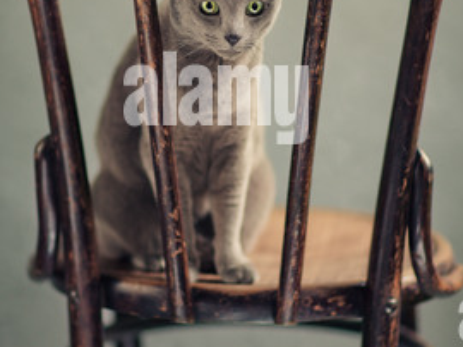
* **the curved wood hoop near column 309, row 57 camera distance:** 1.07 m.
